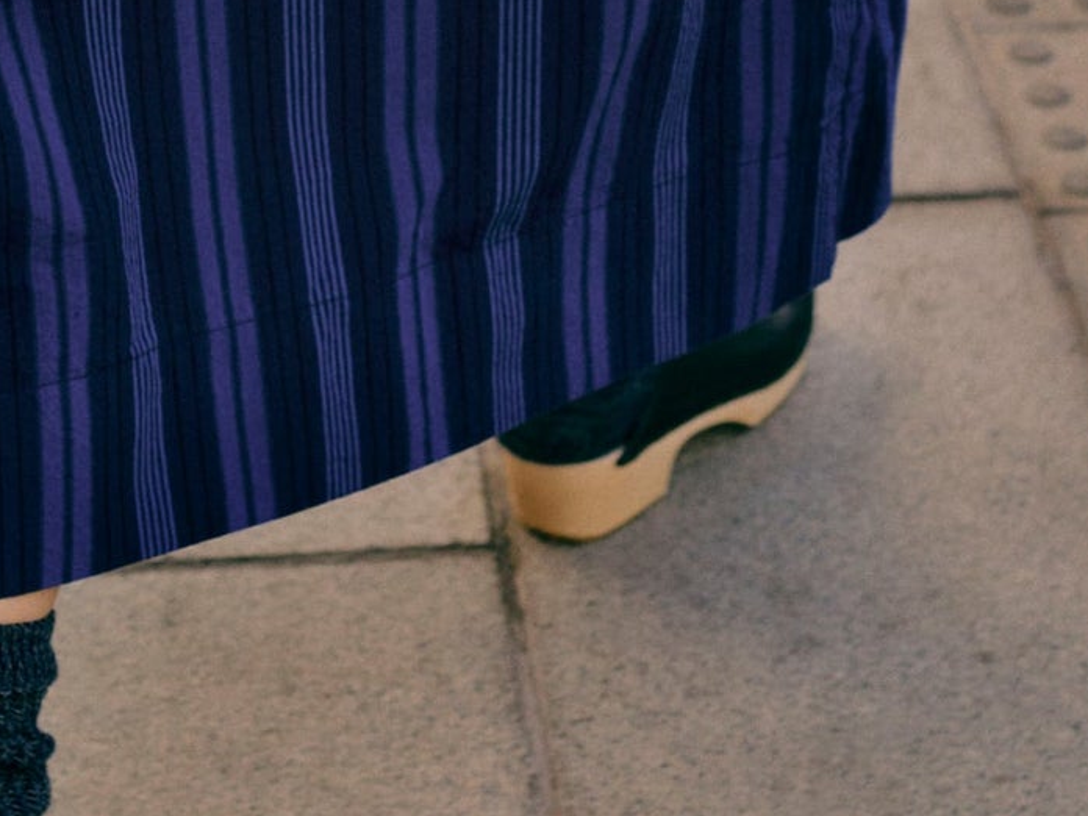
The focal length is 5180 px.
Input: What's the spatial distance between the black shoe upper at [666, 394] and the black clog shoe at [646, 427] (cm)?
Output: 1.8 cm.
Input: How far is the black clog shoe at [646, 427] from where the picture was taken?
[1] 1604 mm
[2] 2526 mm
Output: [2]
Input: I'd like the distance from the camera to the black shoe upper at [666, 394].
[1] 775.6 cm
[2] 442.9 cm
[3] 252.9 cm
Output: [3]
